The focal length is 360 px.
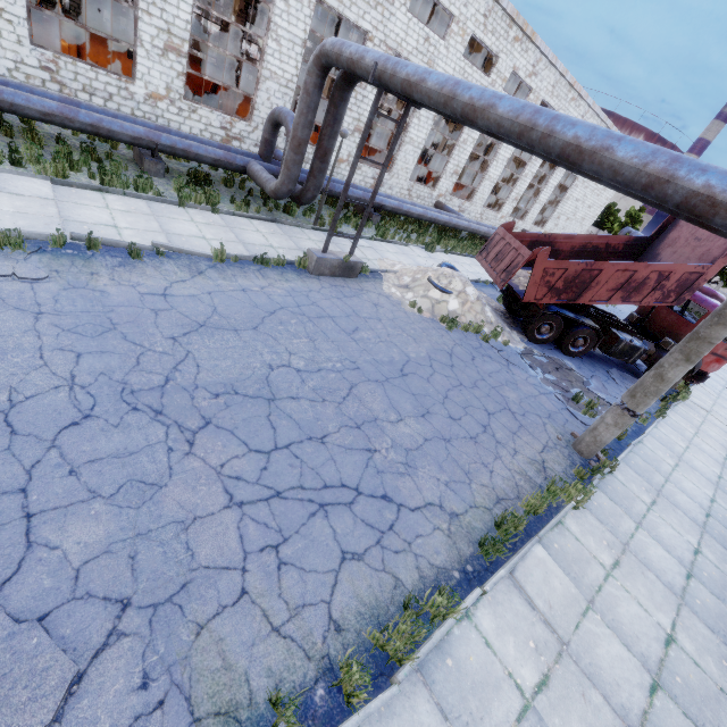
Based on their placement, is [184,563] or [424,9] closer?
[184,563]

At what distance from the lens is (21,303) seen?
220 inches

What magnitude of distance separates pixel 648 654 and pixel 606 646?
2.44 ft

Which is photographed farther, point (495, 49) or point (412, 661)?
point (495, 49)

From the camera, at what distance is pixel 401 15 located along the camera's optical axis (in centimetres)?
1683

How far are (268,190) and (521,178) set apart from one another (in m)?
25.7

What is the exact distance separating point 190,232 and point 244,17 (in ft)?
96.5

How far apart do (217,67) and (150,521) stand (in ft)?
106

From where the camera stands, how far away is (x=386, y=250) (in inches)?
614

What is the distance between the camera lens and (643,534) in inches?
281

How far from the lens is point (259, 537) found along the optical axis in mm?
4258

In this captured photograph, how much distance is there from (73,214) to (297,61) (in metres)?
12.8

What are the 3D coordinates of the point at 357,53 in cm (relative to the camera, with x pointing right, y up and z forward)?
(-15, 729, 856)

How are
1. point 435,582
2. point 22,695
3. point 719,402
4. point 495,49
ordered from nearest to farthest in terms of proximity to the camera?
point 22,695
point 435,582
point 719,402
point 495,49

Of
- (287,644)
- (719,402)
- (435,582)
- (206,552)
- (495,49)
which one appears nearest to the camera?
(287,644)

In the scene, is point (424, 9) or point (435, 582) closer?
point (435, 582)

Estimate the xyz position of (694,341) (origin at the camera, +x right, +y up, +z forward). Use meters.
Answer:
(6.04, 0.40, 6.63)

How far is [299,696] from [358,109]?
22.1 metres

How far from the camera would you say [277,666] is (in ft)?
11.2

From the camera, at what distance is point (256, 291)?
864cm

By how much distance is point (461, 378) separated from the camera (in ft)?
30.3

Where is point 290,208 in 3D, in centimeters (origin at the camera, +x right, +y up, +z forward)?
(-280, 594, 1391)

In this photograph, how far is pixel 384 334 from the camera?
31.1 ft
